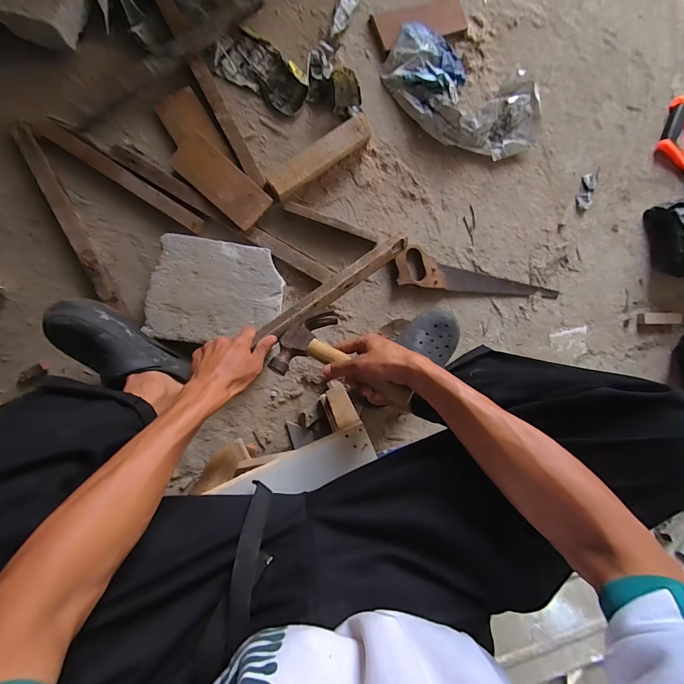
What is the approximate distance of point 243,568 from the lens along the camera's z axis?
0.340 metres

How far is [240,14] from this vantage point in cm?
66.7

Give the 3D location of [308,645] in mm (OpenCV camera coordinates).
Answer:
(-26, 235, 260)

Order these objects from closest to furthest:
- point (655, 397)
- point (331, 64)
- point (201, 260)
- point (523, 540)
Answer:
point (655, 397)
point (523, 540)
point (201, 260)
point (331, 64)

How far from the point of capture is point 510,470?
1.083 ft

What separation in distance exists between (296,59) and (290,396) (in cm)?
71.7

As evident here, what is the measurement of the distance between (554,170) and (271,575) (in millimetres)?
965

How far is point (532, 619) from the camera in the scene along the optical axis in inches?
24.61

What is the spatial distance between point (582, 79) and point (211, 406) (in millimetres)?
1068

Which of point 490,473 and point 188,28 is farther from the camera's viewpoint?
point 188,28

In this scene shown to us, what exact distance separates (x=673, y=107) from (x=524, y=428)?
0.982 metres

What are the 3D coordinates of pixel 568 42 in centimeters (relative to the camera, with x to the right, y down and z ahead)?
(52.3, -69.3, 77.8)

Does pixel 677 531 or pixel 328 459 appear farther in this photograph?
pixel 677 531

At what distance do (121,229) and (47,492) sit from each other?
1.755ft

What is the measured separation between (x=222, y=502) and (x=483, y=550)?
32.9 centimetres

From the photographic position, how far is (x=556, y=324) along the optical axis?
80.6 centimetres

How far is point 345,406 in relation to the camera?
2.038 feet

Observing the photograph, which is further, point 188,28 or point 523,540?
point 188,28

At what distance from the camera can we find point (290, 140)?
717 mm

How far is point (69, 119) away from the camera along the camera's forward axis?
0.684 m

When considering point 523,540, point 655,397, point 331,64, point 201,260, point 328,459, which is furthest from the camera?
point 331,64

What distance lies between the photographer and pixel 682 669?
0.180m

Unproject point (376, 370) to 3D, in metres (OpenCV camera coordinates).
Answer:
(0.044, 0.036, 0.433)
